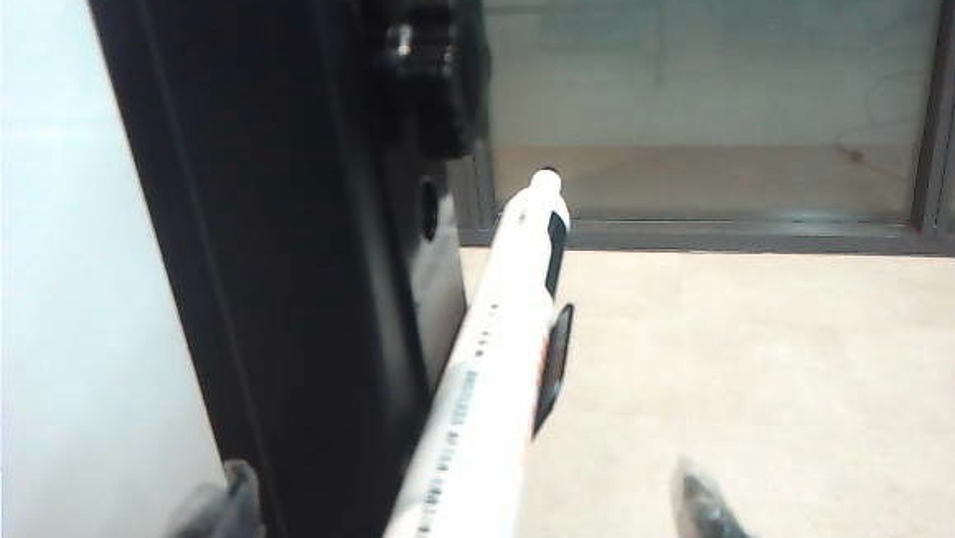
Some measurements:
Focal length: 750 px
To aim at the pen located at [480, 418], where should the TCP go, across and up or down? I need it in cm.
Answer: right 0.2 cm, up 0.7 cm
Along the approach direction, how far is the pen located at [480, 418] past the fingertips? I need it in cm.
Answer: 0.6 cm
